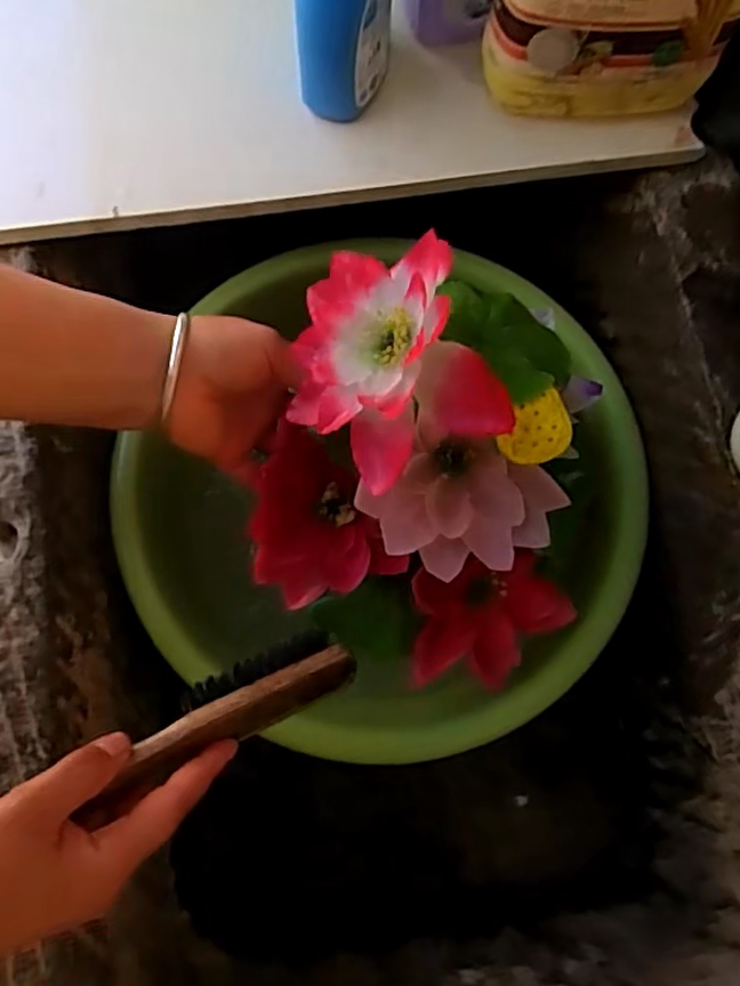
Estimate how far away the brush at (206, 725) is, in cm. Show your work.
Edges: (70, 819), (350, 653)
True size across the line of sight ≈ 17.2 cm
Apparent size = √((350 − 70)² + (819 − 653)²) = 326 px
Focal length ≈ 710 px
Depth = focal length × true size / apparent size = 710 × 17.2 / 326 = 37.5 cm
